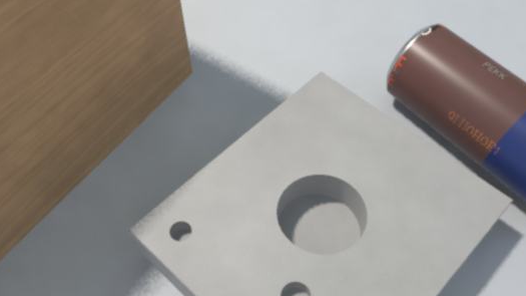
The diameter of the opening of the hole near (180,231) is 1cm.
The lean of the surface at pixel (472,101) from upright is 46°.
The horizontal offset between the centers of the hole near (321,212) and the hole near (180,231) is 8cm.
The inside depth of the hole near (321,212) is 2cm.
